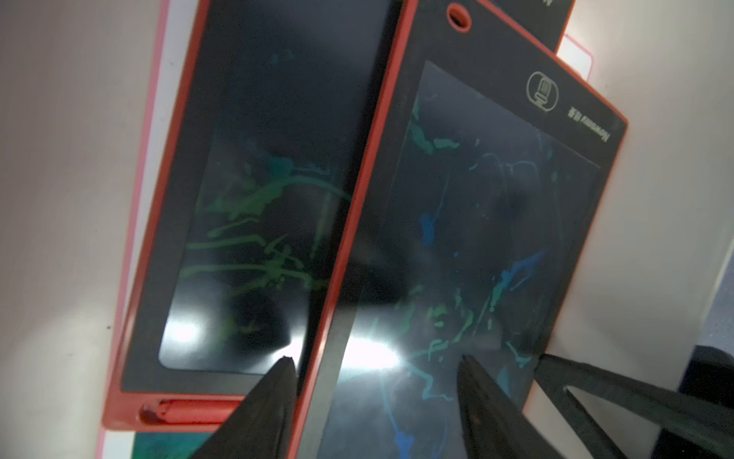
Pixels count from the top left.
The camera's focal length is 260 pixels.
Input: Quick one: depth of the surface at x=287, y=401?
Output: About 8.7 cm.
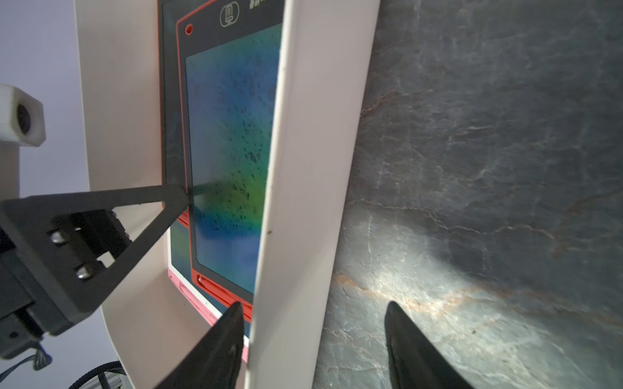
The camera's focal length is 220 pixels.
Input: Quick one: depth of the surface at x=481, y=301?
Output: About 10.8 cm.
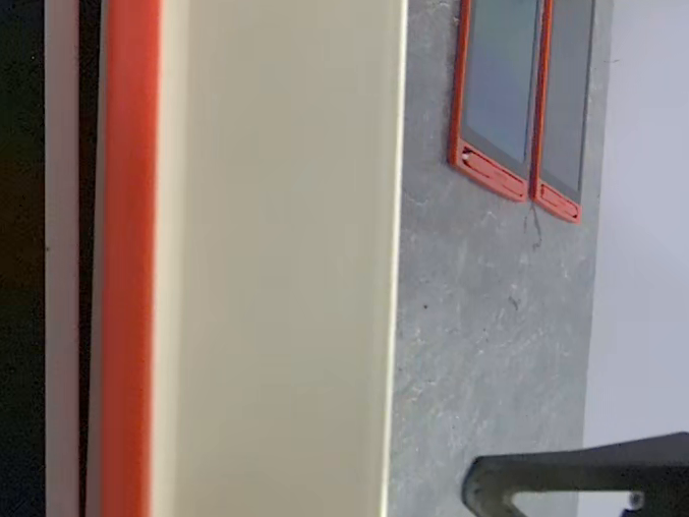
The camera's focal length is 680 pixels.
Input: Quick one: depth of the surface at x=124, y=381?
Output: About 6.1 cm.
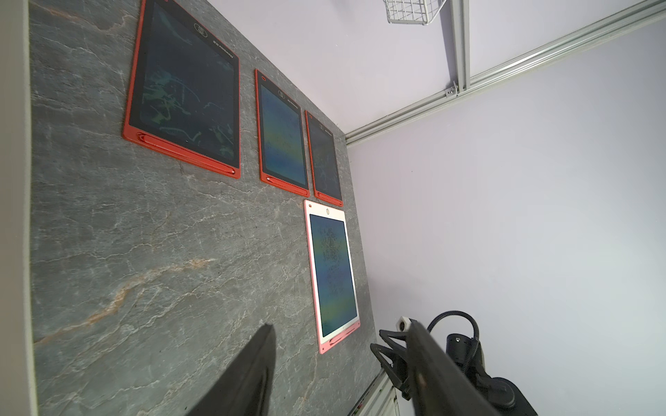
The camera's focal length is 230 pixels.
Input: Quick one: depth of the surface at x=72, y=397?
Output: About 17.5 cm.
